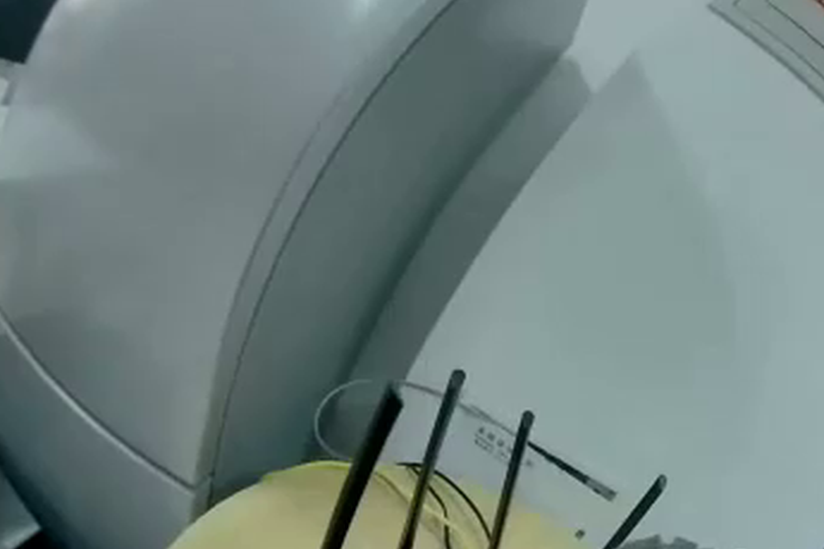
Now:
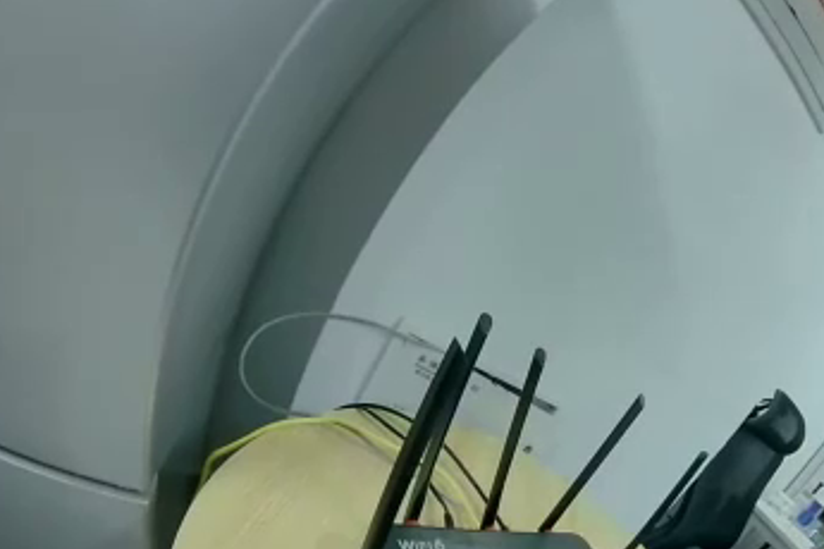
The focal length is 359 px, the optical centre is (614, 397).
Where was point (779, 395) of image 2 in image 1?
out of view
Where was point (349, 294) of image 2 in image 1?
[423, 367]
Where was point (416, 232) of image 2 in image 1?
[479, 311]
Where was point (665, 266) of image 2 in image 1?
[733, 341]
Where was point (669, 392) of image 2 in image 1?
[749, 482]
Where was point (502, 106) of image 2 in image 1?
[553, 194]
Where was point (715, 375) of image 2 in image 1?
[805, 464]
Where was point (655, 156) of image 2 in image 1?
[711, 227]
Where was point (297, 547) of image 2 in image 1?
out of view
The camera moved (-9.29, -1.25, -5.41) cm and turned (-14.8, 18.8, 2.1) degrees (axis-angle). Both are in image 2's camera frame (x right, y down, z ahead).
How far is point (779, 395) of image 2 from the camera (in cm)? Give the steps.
In image 1: out of view, so can't triangulate
Depth ≈ 126.4 cm
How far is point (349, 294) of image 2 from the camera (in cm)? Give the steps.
In image 1: (423, 367)
Lens distortion: too large to triangulate
Depth ≈ 44.0 cm
